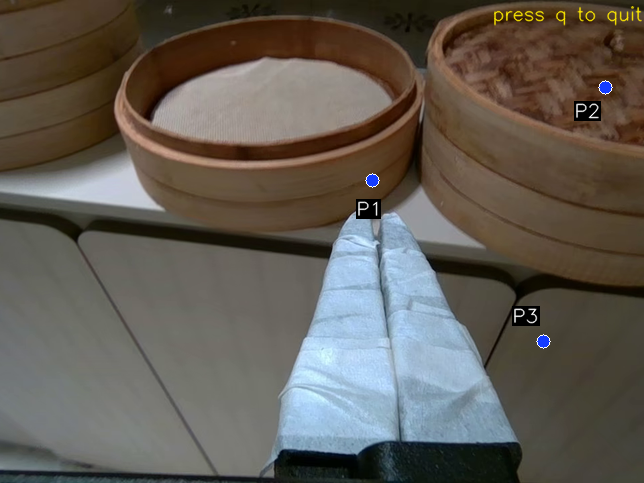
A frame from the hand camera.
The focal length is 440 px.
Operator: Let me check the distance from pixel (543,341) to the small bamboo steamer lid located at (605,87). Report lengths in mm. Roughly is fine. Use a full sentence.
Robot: The distance from pixel (543,341) to the small bamboo steamer lid located at (605,87) is 207 millimetres.
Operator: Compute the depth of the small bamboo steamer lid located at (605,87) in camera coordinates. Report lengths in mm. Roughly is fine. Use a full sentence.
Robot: The distance from the camera to the small bamboo steamer lid located at (605,87) is 280 millimetres.
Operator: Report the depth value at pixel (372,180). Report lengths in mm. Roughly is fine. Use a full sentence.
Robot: Measured from the camera, pixel (372,180) is 333 millimetres away.
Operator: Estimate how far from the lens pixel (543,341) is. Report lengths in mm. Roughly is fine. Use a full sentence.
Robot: The estimated depth of pixel (543,341) from the camera is 369 millimetres.
